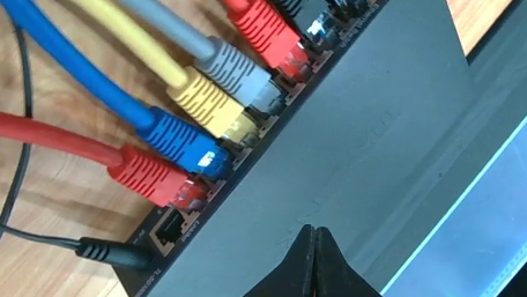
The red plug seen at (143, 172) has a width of 1.4 centimetres.
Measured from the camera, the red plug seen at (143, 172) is 13.9 centimetres away.
